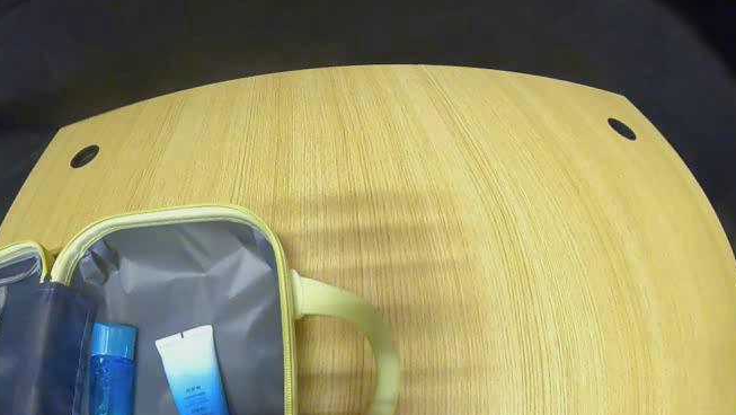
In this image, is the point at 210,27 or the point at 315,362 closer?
the point at 315,362

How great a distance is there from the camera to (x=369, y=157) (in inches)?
15.99

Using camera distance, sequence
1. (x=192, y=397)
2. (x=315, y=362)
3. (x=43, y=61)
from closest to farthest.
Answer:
(x=192, y=397) < (x=315, y=362) < (x=43, y=61)

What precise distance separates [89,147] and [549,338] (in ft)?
2.22

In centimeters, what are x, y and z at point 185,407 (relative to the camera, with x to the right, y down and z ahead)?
(-11.9, 15.4, 18.7)

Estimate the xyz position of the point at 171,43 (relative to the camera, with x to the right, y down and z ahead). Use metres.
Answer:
(-0.244, -0.287, 0.419)

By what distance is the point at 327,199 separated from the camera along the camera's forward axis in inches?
14.35

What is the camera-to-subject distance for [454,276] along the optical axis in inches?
12.22

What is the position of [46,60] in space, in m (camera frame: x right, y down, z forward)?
(-0.436, -0.305, 0.351)

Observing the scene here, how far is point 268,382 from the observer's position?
8.35 inches

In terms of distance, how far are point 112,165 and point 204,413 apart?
1.364ft

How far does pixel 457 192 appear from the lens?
0.38 meters

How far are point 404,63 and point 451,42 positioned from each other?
9.0 cm

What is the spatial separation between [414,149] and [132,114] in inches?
17.89

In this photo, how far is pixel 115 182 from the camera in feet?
1.29

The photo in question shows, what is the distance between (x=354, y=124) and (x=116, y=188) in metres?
0.32

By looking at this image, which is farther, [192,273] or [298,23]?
[298,23]

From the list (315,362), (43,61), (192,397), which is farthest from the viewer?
(43,61)

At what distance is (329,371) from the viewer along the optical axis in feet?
0.82

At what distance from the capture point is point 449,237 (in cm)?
33.8

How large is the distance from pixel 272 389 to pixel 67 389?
0.17 m

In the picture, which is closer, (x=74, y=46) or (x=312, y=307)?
(x=312, y=307)

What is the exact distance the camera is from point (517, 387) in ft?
0.81
